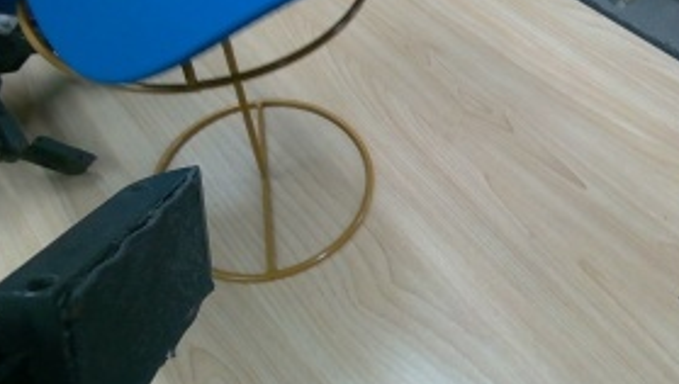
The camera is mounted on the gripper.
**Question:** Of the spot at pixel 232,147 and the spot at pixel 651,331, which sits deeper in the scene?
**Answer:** the spot at pixel 232,147

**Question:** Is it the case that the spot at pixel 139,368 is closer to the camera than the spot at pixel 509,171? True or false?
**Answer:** true

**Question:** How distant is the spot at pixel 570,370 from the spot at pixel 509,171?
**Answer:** 14.6 centimeters

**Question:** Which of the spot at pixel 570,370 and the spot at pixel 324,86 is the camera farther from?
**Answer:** the spot at pixel 324,86

